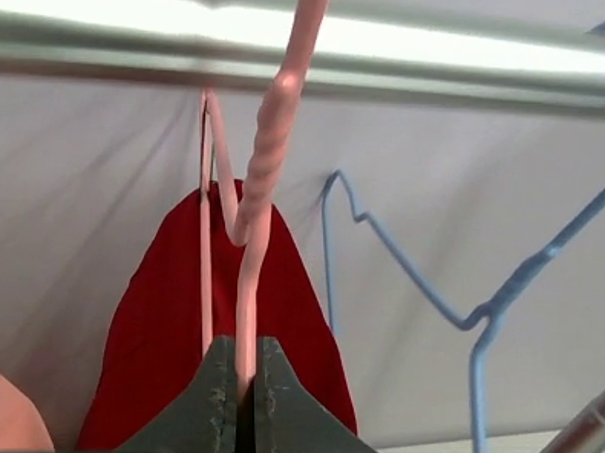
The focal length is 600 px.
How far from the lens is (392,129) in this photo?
0.40 meters

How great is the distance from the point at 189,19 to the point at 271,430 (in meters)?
0.08

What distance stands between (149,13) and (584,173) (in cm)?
43.9

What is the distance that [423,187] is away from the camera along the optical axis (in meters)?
0.44

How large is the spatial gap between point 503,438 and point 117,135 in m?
0.65

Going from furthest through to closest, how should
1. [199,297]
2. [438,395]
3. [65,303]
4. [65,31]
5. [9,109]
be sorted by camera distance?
[438,395], [65,303], [9,109], [199,297], [65,31]

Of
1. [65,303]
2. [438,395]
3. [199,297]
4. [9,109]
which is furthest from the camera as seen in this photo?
[438,395]

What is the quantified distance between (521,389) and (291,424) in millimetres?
688

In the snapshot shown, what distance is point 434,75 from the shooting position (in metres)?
0.14

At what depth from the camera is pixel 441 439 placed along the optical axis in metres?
0.74

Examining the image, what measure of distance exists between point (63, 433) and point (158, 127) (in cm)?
33.0

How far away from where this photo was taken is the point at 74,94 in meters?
0.32

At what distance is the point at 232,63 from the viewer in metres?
0.12

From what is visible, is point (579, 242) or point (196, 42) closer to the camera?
point (196, 42)

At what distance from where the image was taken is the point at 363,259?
47.4 cm

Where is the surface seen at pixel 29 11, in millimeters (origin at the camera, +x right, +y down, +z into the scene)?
(-47, -37, 104)

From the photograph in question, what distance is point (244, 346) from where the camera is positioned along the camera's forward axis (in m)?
0.13

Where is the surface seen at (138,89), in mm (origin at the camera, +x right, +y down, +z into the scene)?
(-89, -74, 326)

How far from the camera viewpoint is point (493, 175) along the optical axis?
0.45m

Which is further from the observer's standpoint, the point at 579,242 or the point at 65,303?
the point at 579,242

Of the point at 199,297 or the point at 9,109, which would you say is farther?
the point at 9,109

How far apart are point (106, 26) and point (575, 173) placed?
43.7cm

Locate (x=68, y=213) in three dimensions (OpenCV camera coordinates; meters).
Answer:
(-0.146, -0.008, 0.364)
